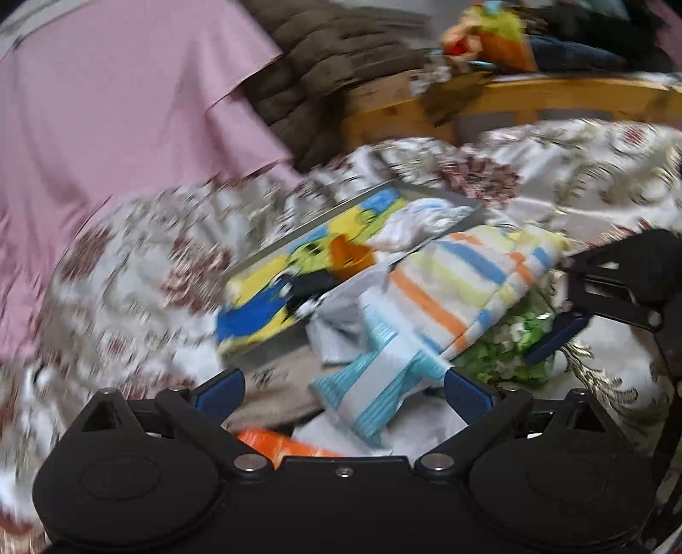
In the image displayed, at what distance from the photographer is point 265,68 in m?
0.680

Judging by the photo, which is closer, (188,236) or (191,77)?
(188,236)

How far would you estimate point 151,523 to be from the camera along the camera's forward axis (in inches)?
1.35

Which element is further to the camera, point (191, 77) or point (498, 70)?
point (191, 77)

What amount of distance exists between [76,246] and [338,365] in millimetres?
704

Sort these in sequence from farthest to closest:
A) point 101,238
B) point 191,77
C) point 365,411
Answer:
point 191,77
point 101,238
point 365,411

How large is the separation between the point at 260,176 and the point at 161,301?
0.398m

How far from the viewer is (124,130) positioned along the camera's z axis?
732 mm

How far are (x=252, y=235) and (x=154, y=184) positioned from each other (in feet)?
1.702

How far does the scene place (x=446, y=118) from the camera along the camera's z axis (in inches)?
21.70

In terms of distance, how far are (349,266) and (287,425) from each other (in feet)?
0.635

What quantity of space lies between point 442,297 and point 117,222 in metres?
0.685

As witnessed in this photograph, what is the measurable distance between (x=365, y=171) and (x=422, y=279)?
0.464m

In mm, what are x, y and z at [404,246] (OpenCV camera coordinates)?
(70, -56, 371)

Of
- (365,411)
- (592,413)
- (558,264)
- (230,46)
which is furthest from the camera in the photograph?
(230,46)

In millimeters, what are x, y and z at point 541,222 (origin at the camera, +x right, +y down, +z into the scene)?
(245, -89, 338)

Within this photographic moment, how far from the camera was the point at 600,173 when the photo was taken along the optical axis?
28.8 cm

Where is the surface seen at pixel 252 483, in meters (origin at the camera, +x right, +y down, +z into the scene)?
(-0.017, 0.036, 0.051)

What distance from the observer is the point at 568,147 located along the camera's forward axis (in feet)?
1.027

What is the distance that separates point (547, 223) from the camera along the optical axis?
12.99 inches

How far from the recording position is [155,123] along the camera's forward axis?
31.20 inches

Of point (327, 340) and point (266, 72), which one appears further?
point (266, 72)

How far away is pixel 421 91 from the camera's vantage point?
56.3 centimetres
